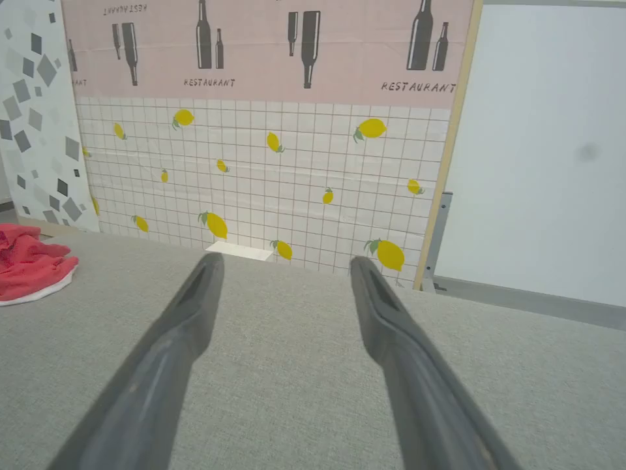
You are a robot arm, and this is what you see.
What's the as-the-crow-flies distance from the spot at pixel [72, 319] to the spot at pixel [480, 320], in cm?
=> That's roughly 49.4 cm.
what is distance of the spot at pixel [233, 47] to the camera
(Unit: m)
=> I'd say 0.886 m.
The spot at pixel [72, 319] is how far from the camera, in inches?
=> The spot at pixel [72, 319] sits about 13.5 in away.
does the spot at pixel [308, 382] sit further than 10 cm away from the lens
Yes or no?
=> yes
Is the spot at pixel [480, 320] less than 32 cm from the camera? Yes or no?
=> no
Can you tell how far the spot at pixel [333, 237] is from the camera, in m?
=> It's 1.010 m away.
